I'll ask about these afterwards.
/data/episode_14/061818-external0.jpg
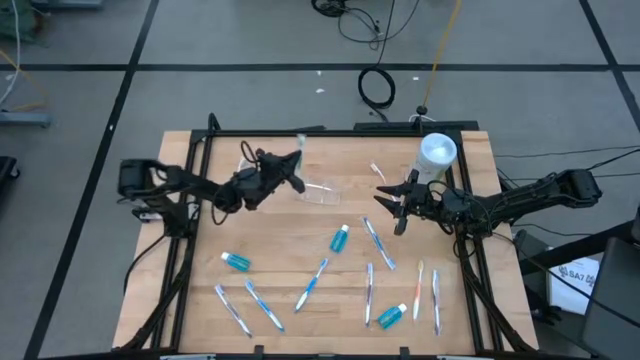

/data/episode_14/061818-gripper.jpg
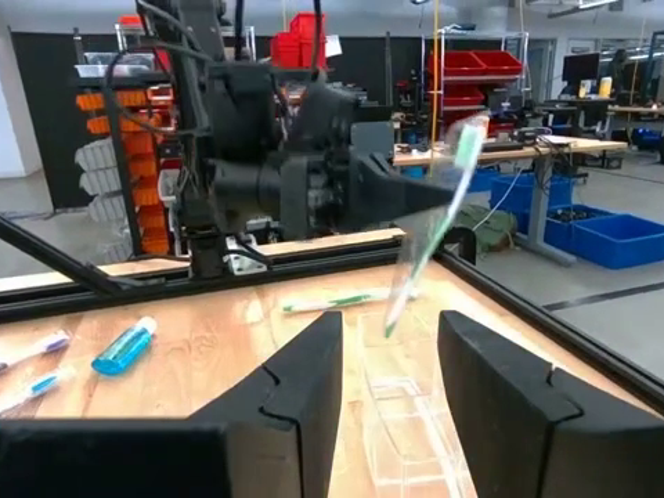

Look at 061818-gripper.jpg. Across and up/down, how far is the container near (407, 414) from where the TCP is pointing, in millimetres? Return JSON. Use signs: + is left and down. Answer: {"left_mm": -45, "down_mm": 227}
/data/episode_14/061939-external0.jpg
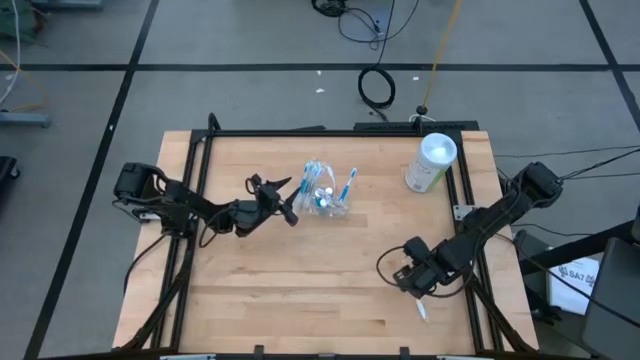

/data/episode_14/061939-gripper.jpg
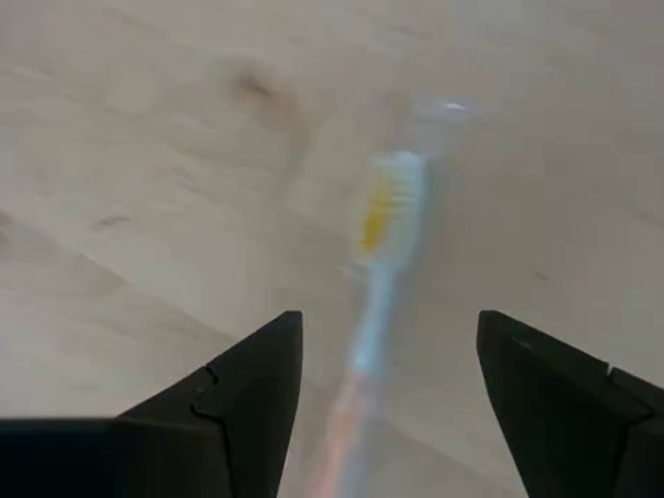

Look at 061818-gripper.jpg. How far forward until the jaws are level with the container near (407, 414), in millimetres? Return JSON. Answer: {"result_mm": 231}
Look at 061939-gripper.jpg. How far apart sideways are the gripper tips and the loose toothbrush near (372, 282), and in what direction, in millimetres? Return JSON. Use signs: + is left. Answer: {"left_mm": 2}
